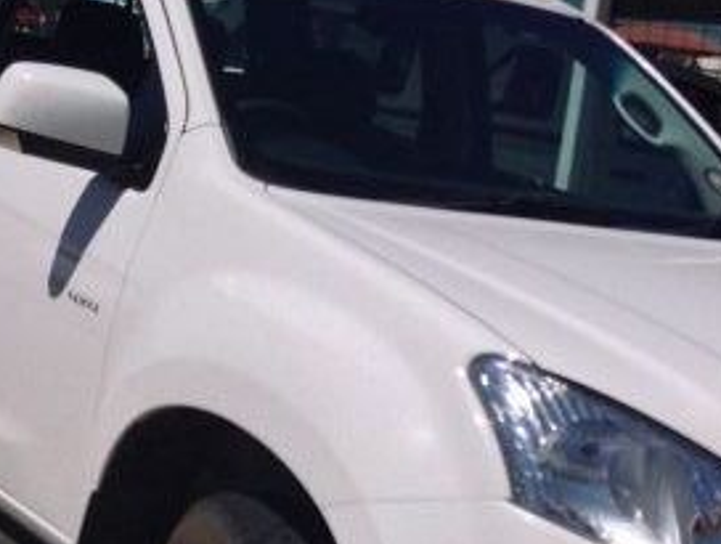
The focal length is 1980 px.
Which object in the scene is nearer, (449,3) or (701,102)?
(449,3)

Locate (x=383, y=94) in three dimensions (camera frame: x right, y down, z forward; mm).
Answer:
(50, -401, 4511)

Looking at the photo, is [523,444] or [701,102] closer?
[523,444]

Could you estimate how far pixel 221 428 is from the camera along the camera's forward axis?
145 inches

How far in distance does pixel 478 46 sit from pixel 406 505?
1.97 m

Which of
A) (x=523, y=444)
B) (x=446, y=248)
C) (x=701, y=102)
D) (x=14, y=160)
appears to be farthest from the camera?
(x=701, y=102)

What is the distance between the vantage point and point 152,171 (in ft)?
13.3

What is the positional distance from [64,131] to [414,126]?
90 cm

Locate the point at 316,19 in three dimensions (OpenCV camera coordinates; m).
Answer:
(-0.10, -0.58, 4.56)

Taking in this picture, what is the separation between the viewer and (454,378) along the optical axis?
3.14 meters

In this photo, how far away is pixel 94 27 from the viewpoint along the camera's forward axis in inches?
193

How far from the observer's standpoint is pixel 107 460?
3.84 metres

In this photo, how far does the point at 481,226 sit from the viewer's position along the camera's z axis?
13.1ft

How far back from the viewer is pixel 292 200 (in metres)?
3.83

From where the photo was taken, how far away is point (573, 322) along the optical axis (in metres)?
3.33

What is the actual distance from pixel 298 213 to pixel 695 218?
49.4 inches

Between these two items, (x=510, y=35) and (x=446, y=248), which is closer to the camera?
(x=446, y=248)

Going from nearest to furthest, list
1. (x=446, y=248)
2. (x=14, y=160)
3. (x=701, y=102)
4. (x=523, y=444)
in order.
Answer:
(x=523, y=444)
(x=446, y=248)
(x=14, y=160)
(x=701, y=102)

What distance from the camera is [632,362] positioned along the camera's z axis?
3202mm

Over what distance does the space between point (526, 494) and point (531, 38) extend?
2193 millimetres

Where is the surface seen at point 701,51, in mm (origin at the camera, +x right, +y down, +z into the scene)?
(4197, -2713, 24976)

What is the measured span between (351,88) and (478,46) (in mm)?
496

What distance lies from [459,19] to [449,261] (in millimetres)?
1420
